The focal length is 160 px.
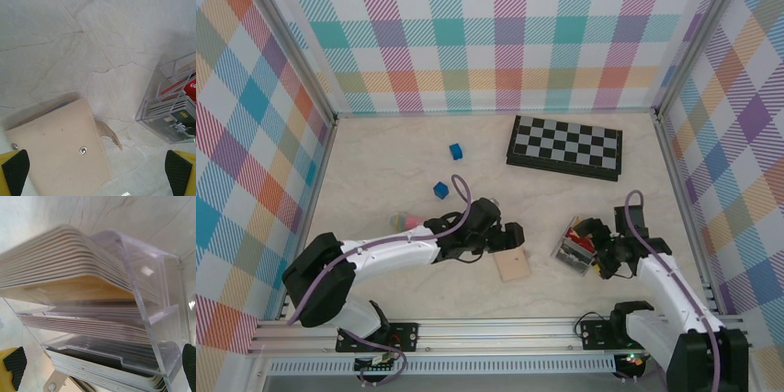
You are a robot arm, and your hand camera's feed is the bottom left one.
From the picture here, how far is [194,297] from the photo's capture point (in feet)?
0.325

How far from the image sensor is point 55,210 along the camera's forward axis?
13.1 centimetres

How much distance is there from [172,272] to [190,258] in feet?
0.041

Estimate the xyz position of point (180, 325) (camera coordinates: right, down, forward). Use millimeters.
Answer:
(55, 21, 106)

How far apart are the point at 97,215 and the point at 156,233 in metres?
0.044

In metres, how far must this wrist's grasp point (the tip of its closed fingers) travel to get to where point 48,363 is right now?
0.224

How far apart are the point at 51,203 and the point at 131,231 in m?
0.072

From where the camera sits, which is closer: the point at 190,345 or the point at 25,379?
the point at 190,345

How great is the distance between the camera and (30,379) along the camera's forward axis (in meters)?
0.391

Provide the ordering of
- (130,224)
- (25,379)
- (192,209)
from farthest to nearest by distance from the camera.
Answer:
(25,379) → (130,224) → (192,209)

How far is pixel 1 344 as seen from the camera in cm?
39.8

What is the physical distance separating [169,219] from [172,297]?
0.046m

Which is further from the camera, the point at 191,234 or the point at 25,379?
the point at 25,379

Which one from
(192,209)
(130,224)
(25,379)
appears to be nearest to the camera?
(192,209)

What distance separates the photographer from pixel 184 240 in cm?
8.9

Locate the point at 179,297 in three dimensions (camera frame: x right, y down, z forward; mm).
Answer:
(52, 2, 102)

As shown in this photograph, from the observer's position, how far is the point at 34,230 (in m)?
0.156

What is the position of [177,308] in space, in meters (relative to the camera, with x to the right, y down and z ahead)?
(0.052, 0.009, 0.103)

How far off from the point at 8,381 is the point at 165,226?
0.118 m

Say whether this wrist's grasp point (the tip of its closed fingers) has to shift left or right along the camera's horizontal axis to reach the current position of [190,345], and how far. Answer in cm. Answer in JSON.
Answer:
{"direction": "right", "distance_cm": 4.6}

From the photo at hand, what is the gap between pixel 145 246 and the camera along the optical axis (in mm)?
102

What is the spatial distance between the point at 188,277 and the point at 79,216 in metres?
0.088

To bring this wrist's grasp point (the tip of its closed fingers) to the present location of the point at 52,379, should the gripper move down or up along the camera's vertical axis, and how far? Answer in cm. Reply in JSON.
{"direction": "down", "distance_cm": 7.9}

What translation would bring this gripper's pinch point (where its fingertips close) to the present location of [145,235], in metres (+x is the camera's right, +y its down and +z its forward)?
(0.027, -0.072, 0.008)

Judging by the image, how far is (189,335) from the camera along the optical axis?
11.1 cm

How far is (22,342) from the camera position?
0.309m
